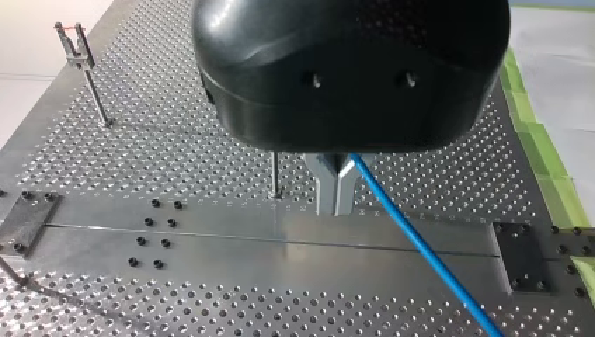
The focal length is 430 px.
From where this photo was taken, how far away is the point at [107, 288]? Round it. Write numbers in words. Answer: forty-nine centimetres
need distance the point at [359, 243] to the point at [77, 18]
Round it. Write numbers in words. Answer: one hundred sixty centimetres
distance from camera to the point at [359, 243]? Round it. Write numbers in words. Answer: fifty-four centimetres
